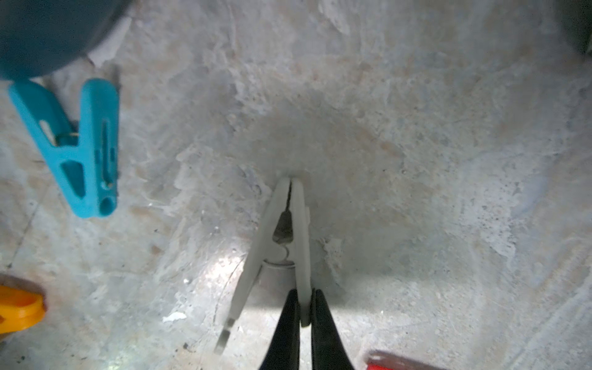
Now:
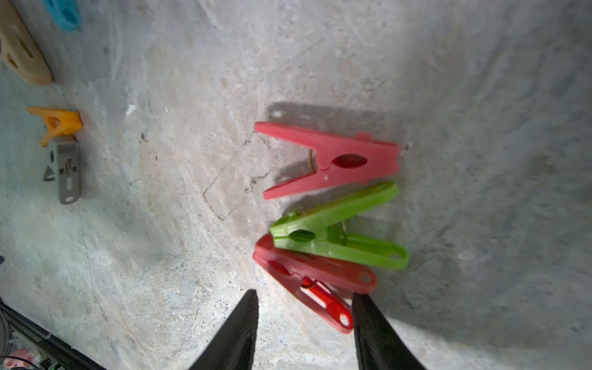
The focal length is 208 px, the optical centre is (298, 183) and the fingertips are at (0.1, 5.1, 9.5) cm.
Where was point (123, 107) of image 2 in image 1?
[161, 312]
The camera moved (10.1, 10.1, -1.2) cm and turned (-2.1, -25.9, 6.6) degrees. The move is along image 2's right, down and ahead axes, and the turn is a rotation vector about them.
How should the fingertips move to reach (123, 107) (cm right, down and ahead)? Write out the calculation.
Match in image 1: (161, 312)
Lens distortion: small
With the camera's turn undone = (161, 312) rotated by (2.1, 25.9, -6.6) degrees = (284, 292)
Parallax in y = 292 - 107 = 185 px
Pixels from centre = 292 - 183 = 109 px
Depth = (focal length × move down - pixels from centre × move ahead) / parallax = (208 × 10.1 - 109 × (-1.2)) / 185 = (2100.8 - (-130.8)) / 185 = 2231.6 / 185 = 12.1 cm
Right of the camera ≈ -10.2 cm
Down from the camera ≈ -4.1 cm
Offset = (right, down, depth) - fingertips = (-10.2, -4.1, 12.1) - (0.1, 5.1, 9.5) = (-10.3, -9.2, 2.6) cm
Between the fingers? no
